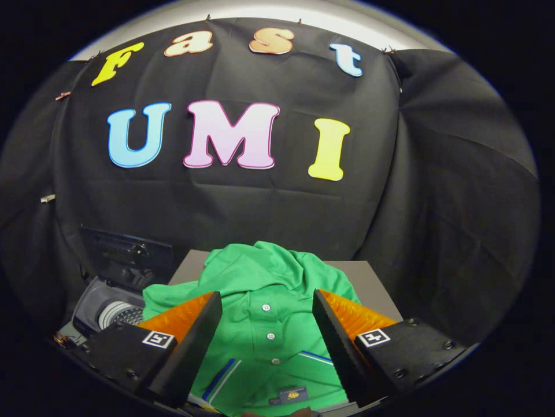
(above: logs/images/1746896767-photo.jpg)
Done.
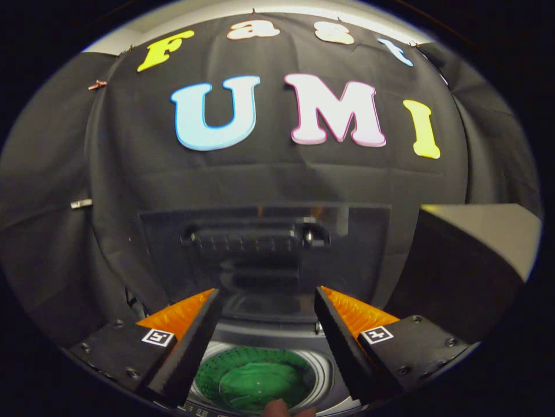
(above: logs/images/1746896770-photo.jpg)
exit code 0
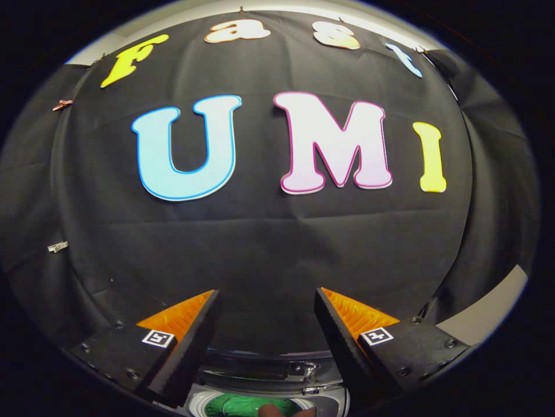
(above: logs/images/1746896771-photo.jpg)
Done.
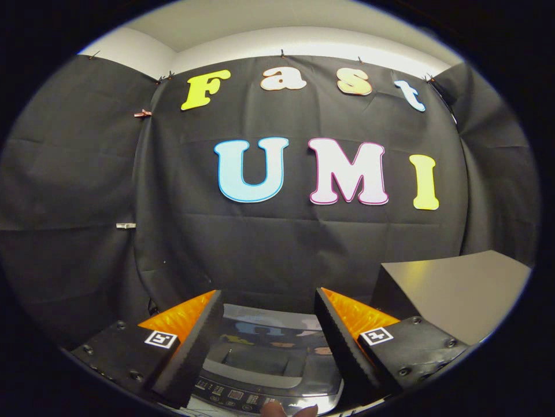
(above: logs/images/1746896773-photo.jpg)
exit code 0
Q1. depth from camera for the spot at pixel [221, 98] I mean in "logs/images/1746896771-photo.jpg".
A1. 41.7 centimetres

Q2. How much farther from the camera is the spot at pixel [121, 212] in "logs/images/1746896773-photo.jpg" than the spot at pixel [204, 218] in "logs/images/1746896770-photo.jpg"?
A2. 49.9 centimetres

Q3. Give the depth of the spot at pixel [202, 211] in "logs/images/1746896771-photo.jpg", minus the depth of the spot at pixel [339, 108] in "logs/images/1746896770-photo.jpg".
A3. -7.5 centimetres

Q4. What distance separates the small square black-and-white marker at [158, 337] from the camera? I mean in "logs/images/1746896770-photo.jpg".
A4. 5.4 centimetres

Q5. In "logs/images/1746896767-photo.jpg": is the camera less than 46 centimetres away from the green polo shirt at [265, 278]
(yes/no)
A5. yes

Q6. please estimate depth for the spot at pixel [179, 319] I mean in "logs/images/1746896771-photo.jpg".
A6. 8.3 centimetres

